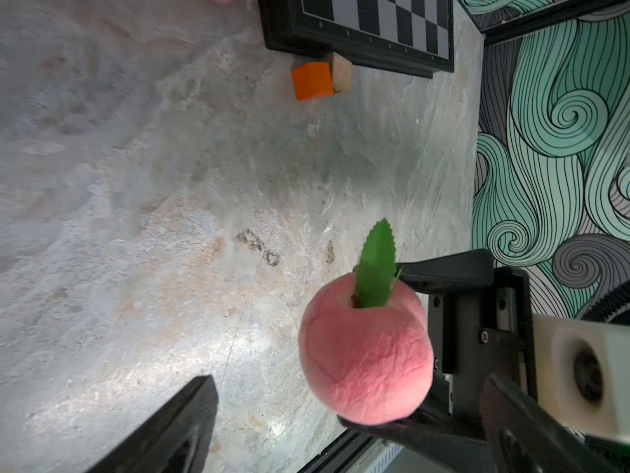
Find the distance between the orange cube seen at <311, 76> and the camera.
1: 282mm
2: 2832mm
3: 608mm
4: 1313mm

1

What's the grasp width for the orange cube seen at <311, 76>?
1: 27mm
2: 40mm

2

